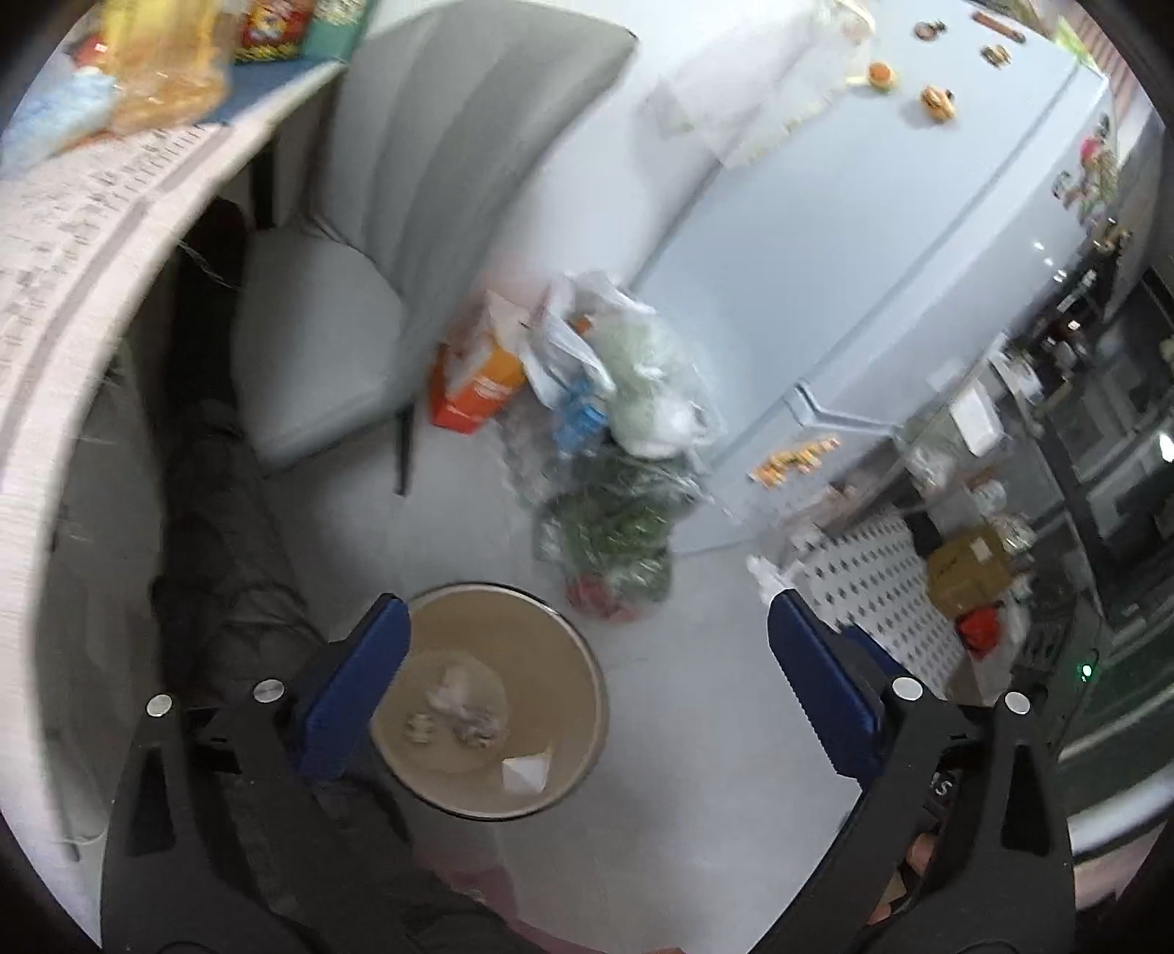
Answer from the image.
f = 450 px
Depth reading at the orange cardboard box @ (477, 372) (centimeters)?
89.4 cm.

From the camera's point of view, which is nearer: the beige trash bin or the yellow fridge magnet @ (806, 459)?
The beige trash bin.

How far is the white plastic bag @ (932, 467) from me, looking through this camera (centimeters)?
104.0 cm.

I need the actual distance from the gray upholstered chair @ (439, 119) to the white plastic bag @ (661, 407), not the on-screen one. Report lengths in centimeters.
57.6 cm.

